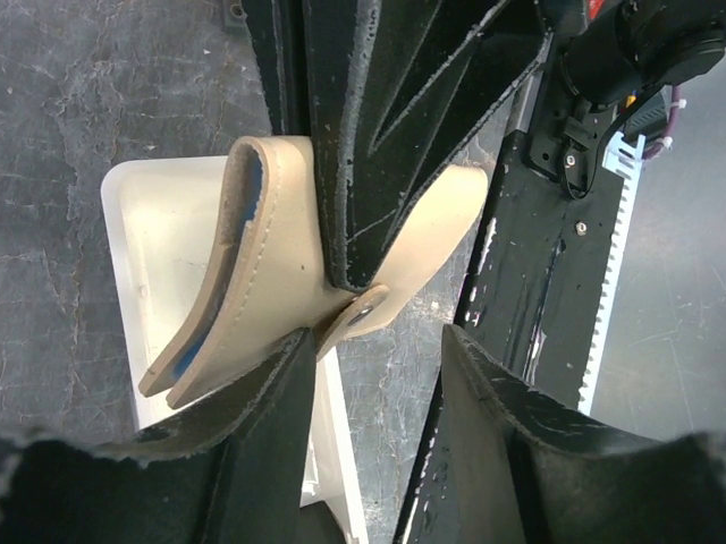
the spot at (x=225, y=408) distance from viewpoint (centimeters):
8.6
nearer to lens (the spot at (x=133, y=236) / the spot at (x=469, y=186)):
spot at (x=469, y=186)
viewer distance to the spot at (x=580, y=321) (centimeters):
38.1
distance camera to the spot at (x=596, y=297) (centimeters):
38.8
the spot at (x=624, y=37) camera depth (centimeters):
33.9
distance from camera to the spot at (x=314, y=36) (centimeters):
8.9
